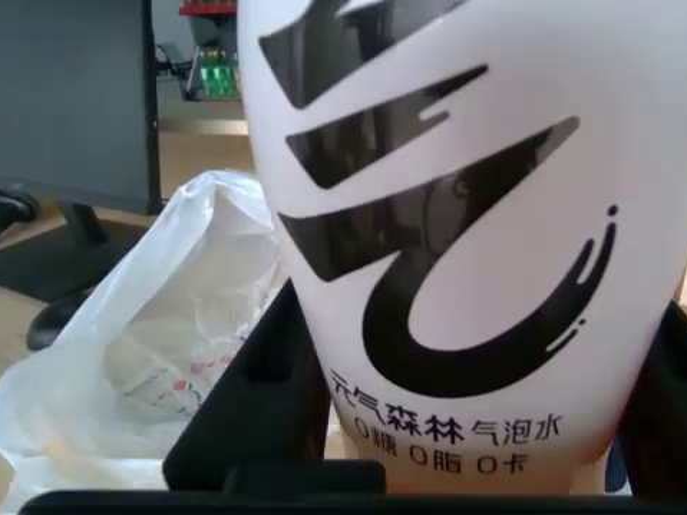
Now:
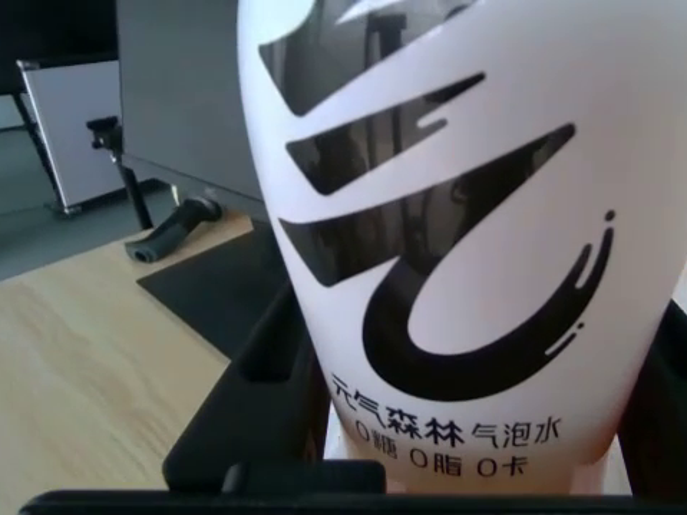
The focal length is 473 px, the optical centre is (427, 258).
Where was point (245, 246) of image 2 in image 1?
[61, 234]
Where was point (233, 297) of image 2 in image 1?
[45, 269]
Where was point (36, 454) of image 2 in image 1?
out of view
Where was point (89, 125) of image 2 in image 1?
out of view
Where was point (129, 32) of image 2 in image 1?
out of view
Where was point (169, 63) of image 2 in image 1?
out of view
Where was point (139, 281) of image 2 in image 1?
out of view
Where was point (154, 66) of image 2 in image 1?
out of view
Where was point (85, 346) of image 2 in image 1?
out of view
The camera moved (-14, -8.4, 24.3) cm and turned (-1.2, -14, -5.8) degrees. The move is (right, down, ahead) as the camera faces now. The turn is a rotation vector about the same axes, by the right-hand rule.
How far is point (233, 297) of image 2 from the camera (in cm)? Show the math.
Match in image 1: (45, 269)
Lens distortion: small
With the camera's turn undone = (45, 269) rotated by (1.2, 14, 5.8) degrees = (208, 230)
Shift in y = 230 - 297 = -67 px
Pixels from centre = 230 - 258 = -28 px
Depth = (focal length * move down - pixels from centre * move ahead) / shift = (473 * (-8.4) - (-28) * 24.3) / (-67) = (-3973.2 - (-680.4)) / (-67) = -3292.8 / (-67) = 49.1 cm
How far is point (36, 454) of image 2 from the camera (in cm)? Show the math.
Match in image 1: out of view, so can't triangulate
Estimated depth ~ 33.3 cm
